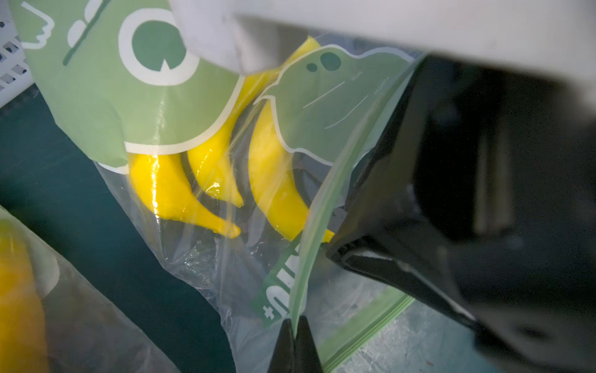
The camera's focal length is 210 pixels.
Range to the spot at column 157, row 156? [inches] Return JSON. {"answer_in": 4.7}
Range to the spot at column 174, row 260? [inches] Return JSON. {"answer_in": 5.9}
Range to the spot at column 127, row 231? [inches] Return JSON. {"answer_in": 6.3}
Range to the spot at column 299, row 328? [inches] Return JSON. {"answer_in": 3.2}
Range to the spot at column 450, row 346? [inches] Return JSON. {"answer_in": 5.7}
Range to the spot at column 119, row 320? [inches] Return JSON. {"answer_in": 5.8}
